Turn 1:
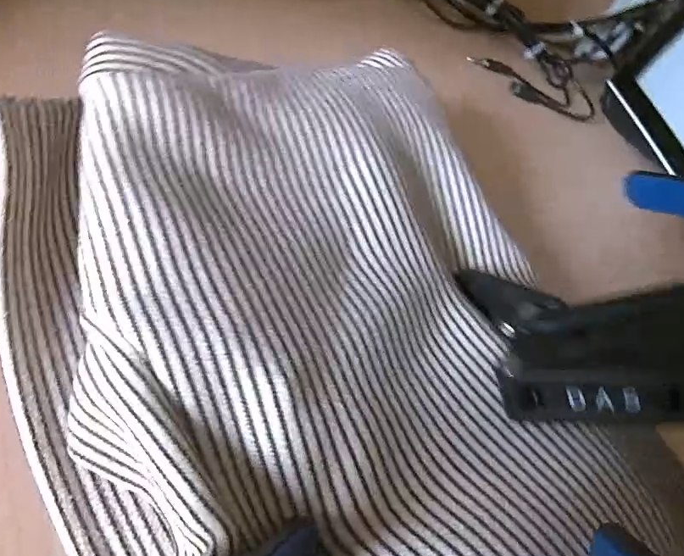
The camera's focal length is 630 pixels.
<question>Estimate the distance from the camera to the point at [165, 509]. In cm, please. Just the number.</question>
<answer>13.3</answer>
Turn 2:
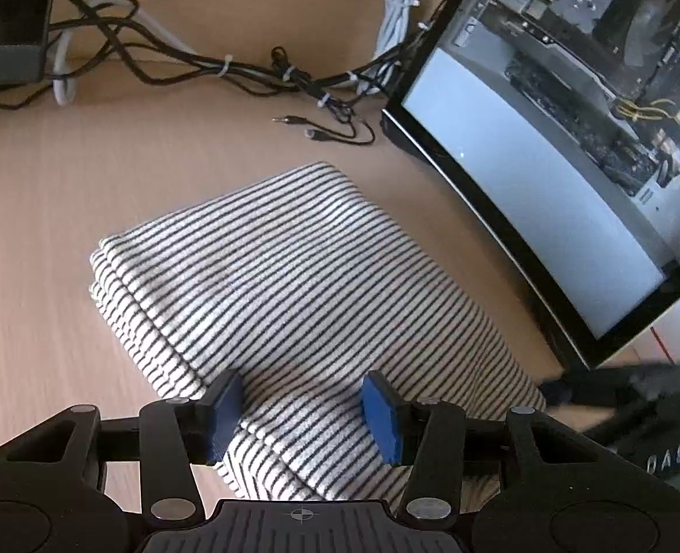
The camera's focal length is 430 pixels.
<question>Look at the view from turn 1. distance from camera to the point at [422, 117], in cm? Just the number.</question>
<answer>23.9</answer>
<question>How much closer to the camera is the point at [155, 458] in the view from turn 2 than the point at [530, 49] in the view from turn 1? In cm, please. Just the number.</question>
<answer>38.3</answer>
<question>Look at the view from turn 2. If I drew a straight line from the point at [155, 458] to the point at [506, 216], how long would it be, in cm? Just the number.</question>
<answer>37.1</answer>
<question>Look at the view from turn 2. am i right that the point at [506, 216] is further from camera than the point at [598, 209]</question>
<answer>yes</answer>
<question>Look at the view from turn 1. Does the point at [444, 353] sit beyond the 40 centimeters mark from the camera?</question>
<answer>no</answer>
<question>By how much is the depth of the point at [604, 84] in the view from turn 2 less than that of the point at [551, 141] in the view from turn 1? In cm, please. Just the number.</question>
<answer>10.4</answer>
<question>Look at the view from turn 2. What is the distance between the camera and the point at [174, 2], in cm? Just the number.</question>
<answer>30.9</answer>
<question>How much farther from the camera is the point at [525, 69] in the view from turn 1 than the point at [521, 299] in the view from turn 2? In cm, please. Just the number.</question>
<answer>7.4</answer>
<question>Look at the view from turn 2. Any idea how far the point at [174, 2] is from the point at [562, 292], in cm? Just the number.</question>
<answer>42.7</answer>
